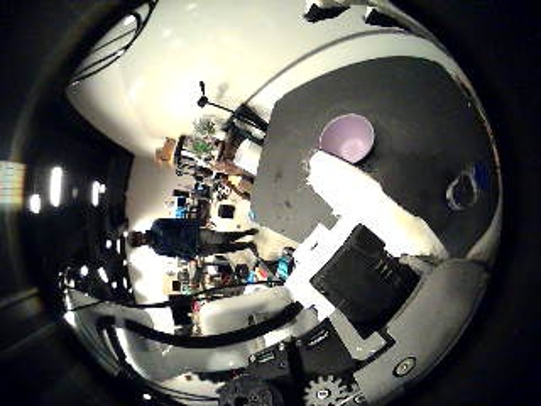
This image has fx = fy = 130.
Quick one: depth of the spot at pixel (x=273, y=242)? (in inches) Close to 71.0 inches.
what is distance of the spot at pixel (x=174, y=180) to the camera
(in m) 4.784 metres, roughly.
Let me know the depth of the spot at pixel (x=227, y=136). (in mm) 1369 millimetres.
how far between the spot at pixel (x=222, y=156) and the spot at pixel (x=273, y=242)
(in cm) It's about 131.9 centimetres.
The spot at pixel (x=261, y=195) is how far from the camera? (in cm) That's 72.8 centimetres.
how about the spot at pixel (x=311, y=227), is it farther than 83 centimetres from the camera no
